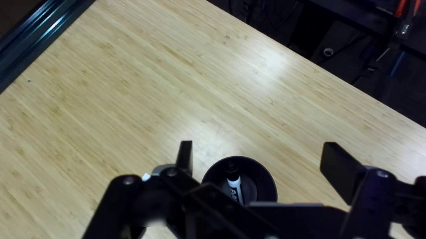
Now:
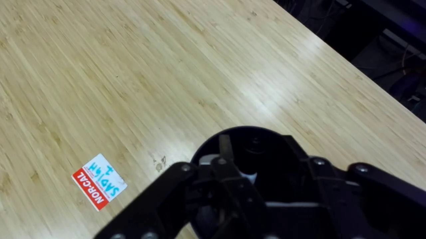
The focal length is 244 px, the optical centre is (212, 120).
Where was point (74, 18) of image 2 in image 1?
[97, 78]
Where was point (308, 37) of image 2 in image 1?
[273, 47]
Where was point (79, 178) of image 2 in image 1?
hidden
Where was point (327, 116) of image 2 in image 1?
[295, 108]
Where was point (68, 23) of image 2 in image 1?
[94, 82]
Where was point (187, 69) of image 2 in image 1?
[188, 97]
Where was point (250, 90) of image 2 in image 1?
[236, 102]
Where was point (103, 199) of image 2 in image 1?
hidden
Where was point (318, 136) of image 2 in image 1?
[291, 125]
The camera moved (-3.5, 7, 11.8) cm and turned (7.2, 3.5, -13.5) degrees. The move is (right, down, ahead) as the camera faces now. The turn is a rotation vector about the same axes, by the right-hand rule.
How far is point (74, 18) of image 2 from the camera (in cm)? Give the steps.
In image 1: (97, 78)
Lens distortion: small
With the camera's turn undone = (97, 78) rotated by (-7.2, -3.5, 13.5) degrees = (91, 80)
Shift in y = 80 - 18 = 62 px
Pixels from centre = 80 - 120 = -40 px
Depth = (focal length * move down - pixels from centre * move ahead) / shift = (244 * 7 - (-40) * 11.8) / 62 = (1708 - (-472)) / 62 = 2180 / 62 = 35.2 cm
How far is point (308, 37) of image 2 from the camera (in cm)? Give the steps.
In image 1: (273, 47)
Lens distortion: small
With the camera's turn undone = (273, 47) rotated by (-7.2, -3.5, 13.5) degrees = (267, 94)
Shift in y = 94 - 37 = 57 px
Pixels from centre = 94 - 120 = -26 px
Depth = (focal length * move down - pixels from centre * move ahead) / shift = (244 * 7 - (-26) * 11.8) / 57 = (1708 - (-306.8)) / 57 = 2014.8 / 57 = 35.3 cm
